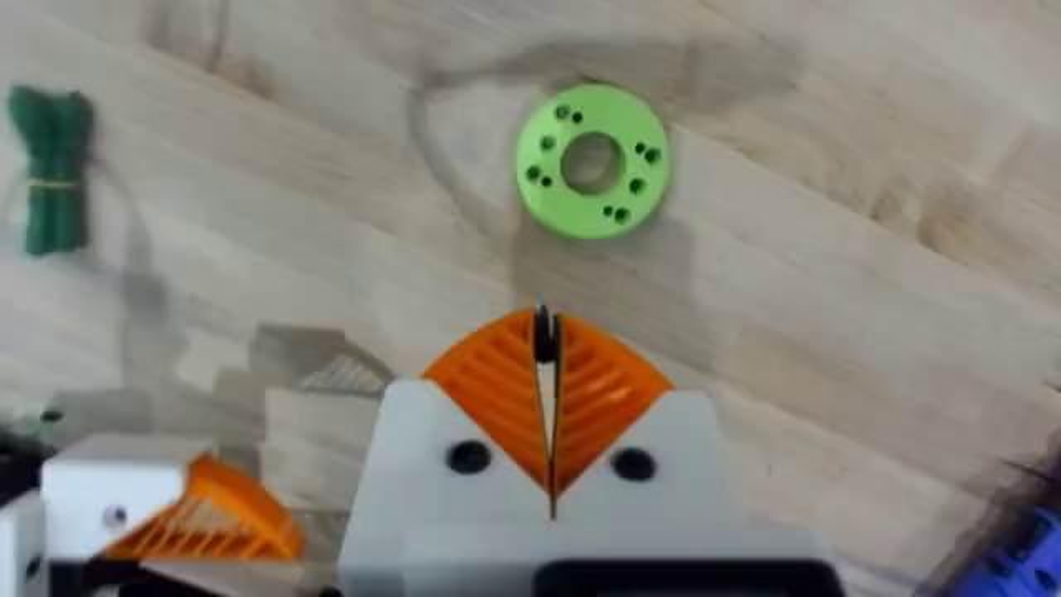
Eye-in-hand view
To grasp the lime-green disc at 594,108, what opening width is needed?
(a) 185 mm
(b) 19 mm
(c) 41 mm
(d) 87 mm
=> d
